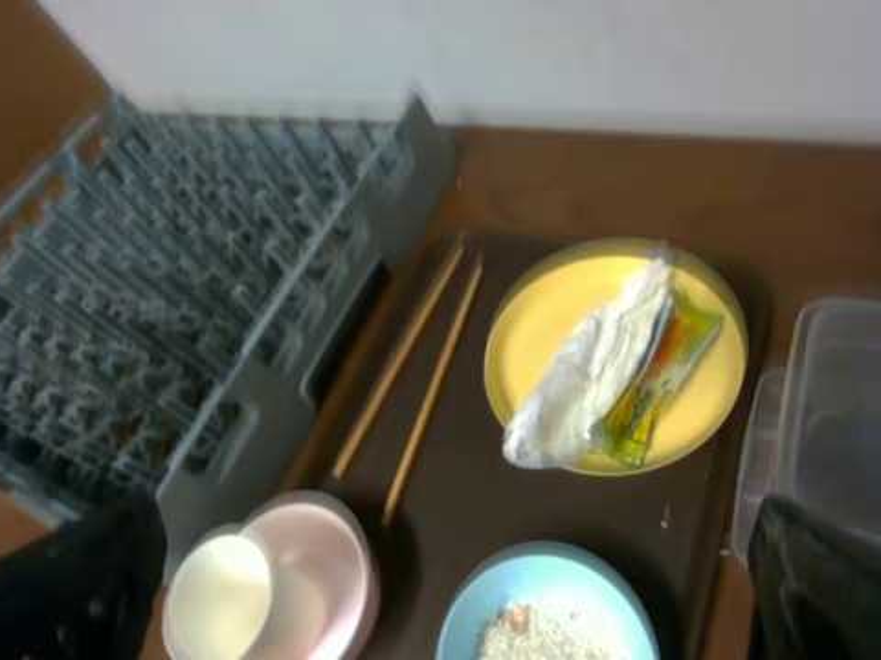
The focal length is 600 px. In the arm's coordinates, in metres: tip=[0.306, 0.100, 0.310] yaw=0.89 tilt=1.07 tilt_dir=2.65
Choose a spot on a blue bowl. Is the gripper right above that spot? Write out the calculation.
Blue bowl: at (542, 565)
Going straight down, the gripper lands: below the picture
Gap right in the picture ~ -0.045 m
Gap up in the picture ~ 0.065 m
Picture right, in the arm's axes = (cos(yaw), sin(yaw)) = (cos(0.89), sin(0.89)) = (0.629, 0.777)
Picture up, in the arm's axes = (-sin(yaw), cos(yaw)) = (-0.777, 0.629)
Move = gap right * picture right + gap up * picture up = -0.045 * (0.629, 0.777) + 0.065 * (-0.777, 0.629) = (-0.079, 0.006) m
New position = tip + move = (0.306, 0.100) + (-0.079, 0.006) = (0.227, 0.106) m
Length of the move = sqrt((-0.079)**2 + 0.006**2) = 0.079 m
Lined up (within 0.02 m)? 0.079 >= 0.02, so no
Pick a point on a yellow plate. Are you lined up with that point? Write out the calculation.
Yellow plate: at (571, 283)
Going straight down, the gripper lands: below the picture
Gap right in the picture ~ -0.003 m
Gap up in the picture ~ 0.283 m
Picture right, in the arm's axes = (cos(yaw), sin(yaw)) = (cos(0.89), sin(0.89)) = (0.629, 0.777)
Picture up, in the arm's axes = (-sin(yaw), cos(yaw)) = (-0.777, 0.629)
Move = gap right * picture right + gap up * picture up = -0.003 * (0.629, 0.777) + 0.283 * (-0.777, 0.629) = (-0.222, 0.176) m
New position = tip + move = (0.306, 0.100) + (-0.222, 0.176) = (0.084, 0.276) m
Length of the move = sqrt((-0.222)**2 + 0.176**2) = 0.283 m
Lined up (within 0.02 m)? 0.283 >= 0.02, so no
